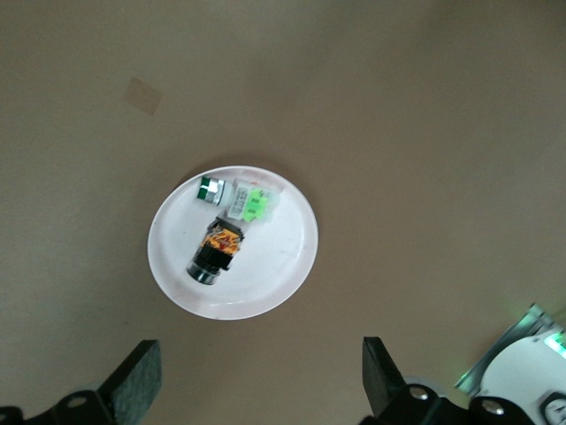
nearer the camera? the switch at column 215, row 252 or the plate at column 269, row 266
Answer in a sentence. That would be the switch.
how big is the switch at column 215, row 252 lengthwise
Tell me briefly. 2.8 inches.
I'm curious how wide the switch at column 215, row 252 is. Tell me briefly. Looks like 1.4 inches.
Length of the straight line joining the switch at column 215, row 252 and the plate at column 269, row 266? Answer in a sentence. My estimate is 3.1 inches.
